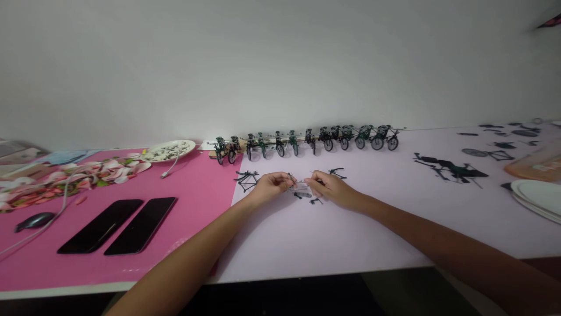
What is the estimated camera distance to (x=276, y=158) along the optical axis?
1.815 ft

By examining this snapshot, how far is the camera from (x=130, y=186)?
1.528 feet

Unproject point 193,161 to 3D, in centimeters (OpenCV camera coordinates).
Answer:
(-35.5, 1.8, 57.1)

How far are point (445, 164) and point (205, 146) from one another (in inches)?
38.15

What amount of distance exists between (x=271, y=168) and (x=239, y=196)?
16.6 cm

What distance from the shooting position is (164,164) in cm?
57.2

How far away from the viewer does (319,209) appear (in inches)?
13.13

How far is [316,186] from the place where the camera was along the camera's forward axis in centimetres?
32.4

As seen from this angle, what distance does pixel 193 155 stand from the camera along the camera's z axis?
610 mm

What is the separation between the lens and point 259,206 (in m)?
0.30

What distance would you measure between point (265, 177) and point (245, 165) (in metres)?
0.20

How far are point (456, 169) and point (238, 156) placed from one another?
77.3cm

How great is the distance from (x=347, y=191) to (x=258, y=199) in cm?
19.9

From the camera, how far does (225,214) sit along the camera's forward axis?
0.924 ft

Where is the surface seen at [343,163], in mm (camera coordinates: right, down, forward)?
(230, 25, 500)

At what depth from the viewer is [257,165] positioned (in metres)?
0.52

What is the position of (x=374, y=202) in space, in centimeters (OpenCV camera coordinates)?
(20.6, 12.8, 30.1)
